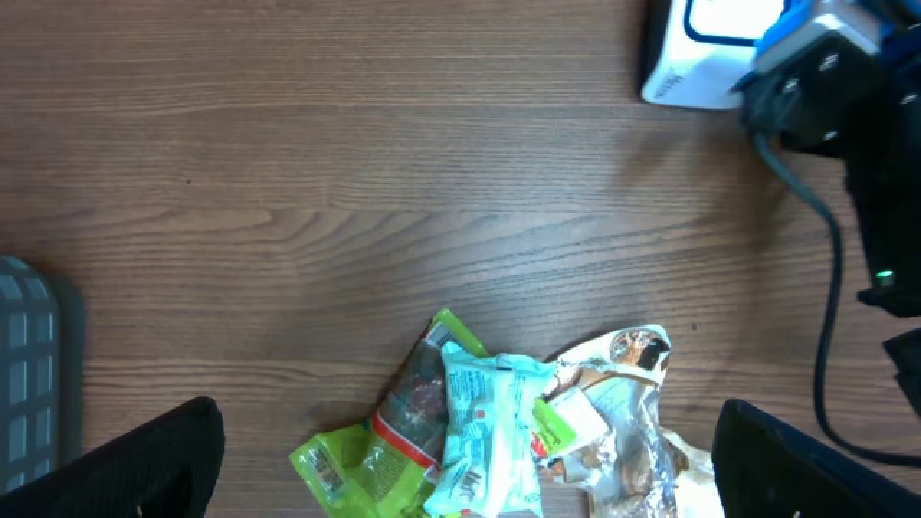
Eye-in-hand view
distance, fingertips to the thin black lead at (836, 302) - 430 millimeters
the green light at (884, 274) lateral offset - 231 millimeters right
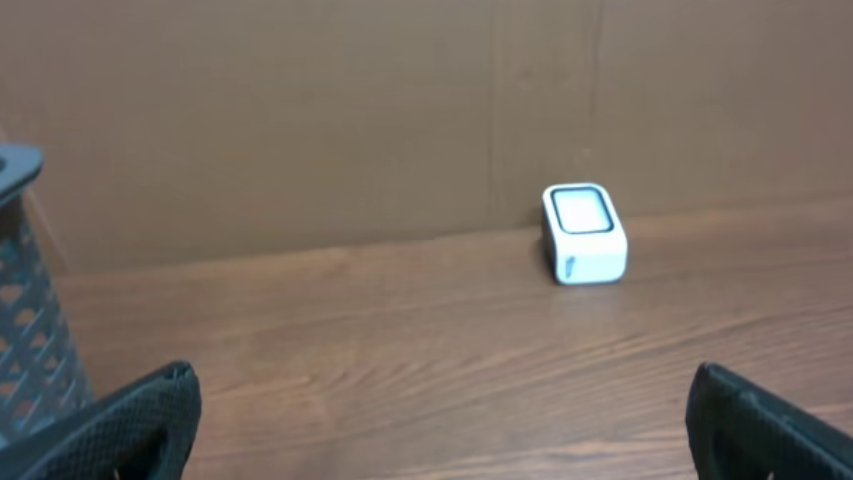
distance, fingertips to the basket at (9, 180) - 321 millimeters
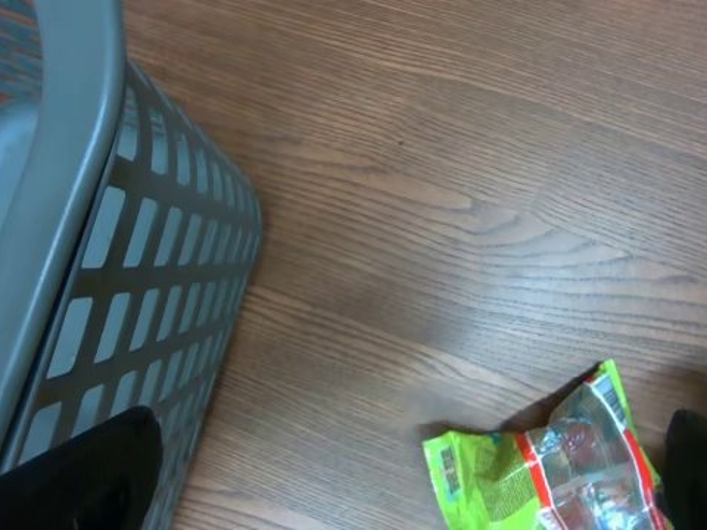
distance, fingertips to the packet at (558, 471) - 289 millimeters
